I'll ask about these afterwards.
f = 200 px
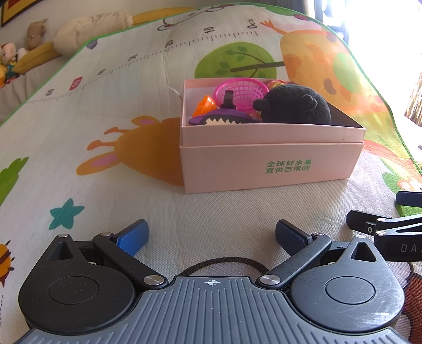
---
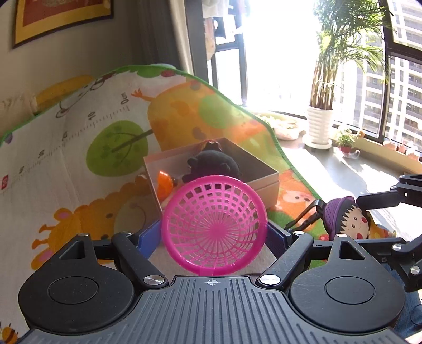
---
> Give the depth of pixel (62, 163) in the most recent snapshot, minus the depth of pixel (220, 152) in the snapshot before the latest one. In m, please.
0.237 metres
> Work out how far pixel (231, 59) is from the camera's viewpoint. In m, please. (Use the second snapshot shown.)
2.673 metres
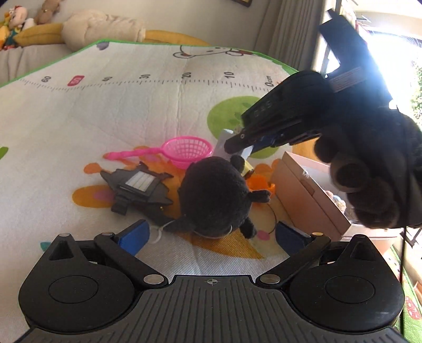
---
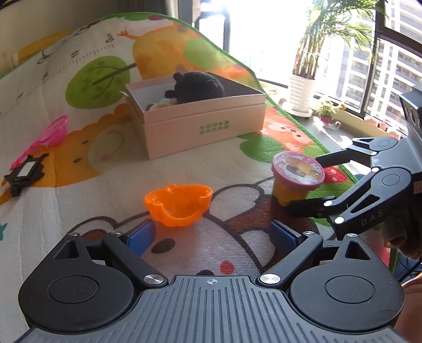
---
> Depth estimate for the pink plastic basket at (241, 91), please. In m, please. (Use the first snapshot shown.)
0.280 metres
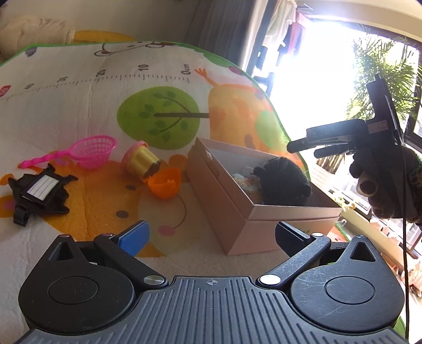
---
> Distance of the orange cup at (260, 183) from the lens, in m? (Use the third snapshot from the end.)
0.283 metres
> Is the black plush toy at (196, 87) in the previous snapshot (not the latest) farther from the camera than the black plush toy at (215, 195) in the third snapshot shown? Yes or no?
Yes
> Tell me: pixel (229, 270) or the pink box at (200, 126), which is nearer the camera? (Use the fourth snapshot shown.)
Pixel (229, 270)
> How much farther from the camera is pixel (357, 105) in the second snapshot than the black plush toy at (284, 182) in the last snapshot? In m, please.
1.356 metres
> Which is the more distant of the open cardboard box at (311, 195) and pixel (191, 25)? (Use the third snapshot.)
Pixel (191, 25)
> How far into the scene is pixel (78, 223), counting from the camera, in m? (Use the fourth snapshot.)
0.169 metres
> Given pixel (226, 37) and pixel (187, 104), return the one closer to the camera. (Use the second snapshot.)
Pixel (187, 104)
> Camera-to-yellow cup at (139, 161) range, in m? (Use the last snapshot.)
0.265 metres
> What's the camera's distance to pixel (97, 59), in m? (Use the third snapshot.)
0.456 metres
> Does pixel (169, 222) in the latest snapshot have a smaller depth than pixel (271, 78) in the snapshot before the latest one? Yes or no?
Yes
